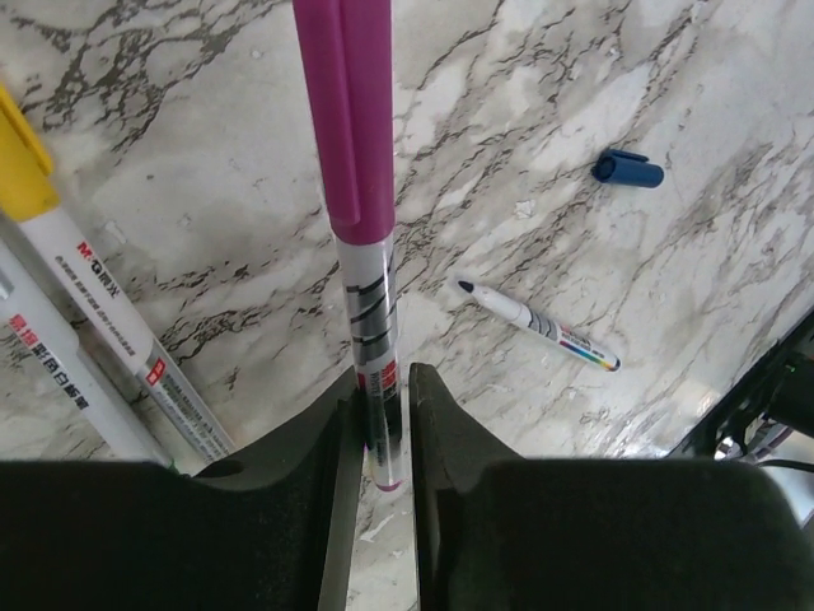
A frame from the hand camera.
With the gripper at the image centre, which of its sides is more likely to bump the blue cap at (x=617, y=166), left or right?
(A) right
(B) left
A
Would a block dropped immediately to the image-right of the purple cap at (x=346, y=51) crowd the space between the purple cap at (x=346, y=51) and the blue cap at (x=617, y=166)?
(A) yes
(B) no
A
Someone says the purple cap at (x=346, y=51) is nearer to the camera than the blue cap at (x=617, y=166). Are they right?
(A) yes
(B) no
A
